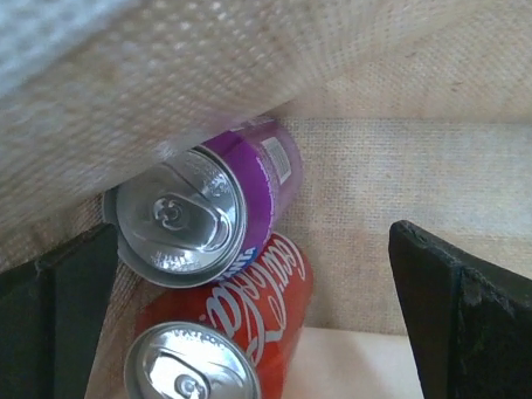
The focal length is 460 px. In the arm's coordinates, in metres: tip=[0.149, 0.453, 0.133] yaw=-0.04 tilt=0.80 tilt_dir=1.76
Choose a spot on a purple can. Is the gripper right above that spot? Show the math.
Purple can: pixel (226, 200)
Going straight down, the gripper lands at: (263, 219)
Offset right in the picture ≈ -0.010 m
Offset up in the picture ≈ 0.008 m
Picture right, in the arm's axes = (cos(yaw), sin(yaw)) = (cos(-0.04), sin(-0.04)) = (0.999, -0.040)
Picture up, in the arm's axes = (-sin(yaw), cos(yaw)) = (0.040, 0.999)
Move = offset right × picture right + offset up × picture up = -0.010 × (0.999, -0.040) + 0.008 × (0.040, 0.999) = (-0.010, 0.008) m
New position = tip + move = (0.149, 0.453) + (-0.010, 0.008) = (0.139, 0.461) m
Distance to move = √((-0.010)² + 0.008²) = 0.013 m
Lined up (within 0.02 m)? 0.013 < 0.02, so yes
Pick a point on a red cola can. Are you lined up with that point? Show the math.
Red cola can: pixel (230, 343)
Going straight down, the gripper lands at: (263, 219)
Offset right in the picture ≈ -0.010 m
Offset up in the picture ≈ -0.043 m
Picture right, in the arm's axes = (cos(yaw), sin(yaw)) = (cos(-0.04), sin(-0.04)) = (0.999, -0.040)
Picture up, in the arm's axes = (-sin(yaw), cos(yaw)) = (0.040, 0.999)
Move = offset right × picture right + offset up × picture up = -0.010 × (0.999, -0.040) + (-0.043) × (0.040, 0.999) = (-0.012, -0.043) m
New position = tip + move = (0.149, 0.453) + (-0.012, -0.043) = (0.137, 0.410) m
Distance to move = √((-0.012)² + (-0.043)²) = 0.045 m
Lined up (within 0.02 m)? 0.045 ≥ 0.02, so no
